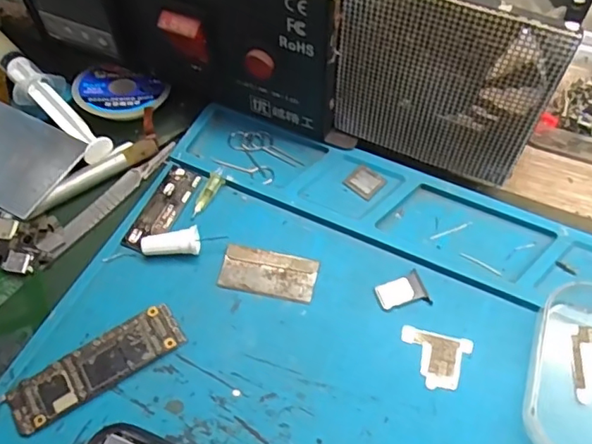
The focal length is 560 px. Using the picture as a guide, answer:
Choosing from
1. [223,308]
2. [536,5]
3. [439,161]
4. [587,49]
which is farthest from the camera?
[587,49]

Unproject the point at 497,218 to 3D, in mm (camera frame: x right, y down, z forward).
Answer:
(86, -2, 240)

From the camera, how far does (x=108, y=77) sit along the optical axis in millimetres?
273

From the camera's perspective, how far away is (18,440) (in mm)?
197

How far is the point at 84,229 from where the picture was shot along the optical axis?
0.242 meters

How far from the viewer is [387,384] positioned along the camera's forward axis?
204 mm

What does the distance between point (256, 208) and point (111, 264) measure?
0.212ft

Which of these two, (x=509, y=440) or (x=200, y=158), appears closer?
(x=509, y=440)

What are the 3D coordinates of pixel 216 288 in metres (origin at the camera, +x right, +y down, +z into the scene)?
(-0.032, 0.027, 0.227)

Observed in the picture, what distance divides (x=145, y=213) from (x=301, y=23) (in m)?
0.103

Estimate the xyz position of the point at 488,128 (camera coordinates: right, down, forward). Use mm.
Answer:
(76, -37, 221)

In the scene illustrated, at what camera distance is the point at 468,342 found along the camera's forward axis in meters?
0.210

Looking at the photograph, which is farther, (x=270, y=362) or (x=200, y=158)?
(x=200, y=158)

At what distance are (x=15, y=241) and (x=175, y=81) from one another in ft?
0.336

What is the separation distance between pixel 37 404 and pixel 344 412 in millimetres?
109

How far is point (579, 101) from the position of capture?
257mm

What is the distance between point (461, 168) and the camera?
242mm

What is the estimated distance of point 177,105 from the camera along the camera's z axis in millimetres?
274

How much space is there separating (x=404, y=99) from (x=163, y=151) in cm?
11.3

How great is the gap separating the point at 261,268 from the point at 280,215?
0.027m

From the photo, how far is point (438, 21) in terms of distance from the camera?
0.190m

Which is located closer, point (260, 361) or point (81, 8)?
point (260, 361)

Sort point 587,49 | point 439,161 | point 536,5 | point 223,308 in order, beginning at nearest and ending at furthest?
point 536,5
point 223,308
point 439,161
point 587,49
